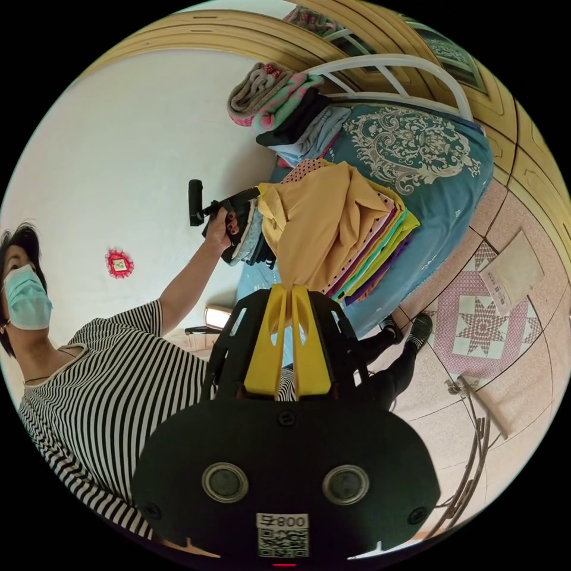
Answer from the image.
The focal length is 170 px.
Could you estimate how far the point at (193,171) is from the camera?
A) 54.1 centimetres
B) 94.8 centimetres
B
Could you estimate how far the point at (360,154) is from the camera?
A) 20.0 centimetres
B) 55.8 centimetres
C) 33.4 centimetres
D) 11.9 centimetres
B
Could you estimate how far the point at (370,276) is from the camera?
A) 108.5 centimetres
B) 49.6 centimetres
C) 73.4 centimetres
B
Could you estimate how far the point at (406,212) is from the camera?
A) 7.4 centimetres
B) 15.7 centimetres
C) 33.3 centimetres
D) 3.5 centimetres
C
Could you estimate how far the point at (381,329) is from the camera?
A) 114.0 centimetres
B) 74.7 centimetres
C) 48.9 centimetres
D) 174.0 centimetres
A
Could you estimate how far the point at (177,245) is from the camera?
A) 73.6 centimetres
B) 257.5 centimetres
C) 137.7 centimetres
C
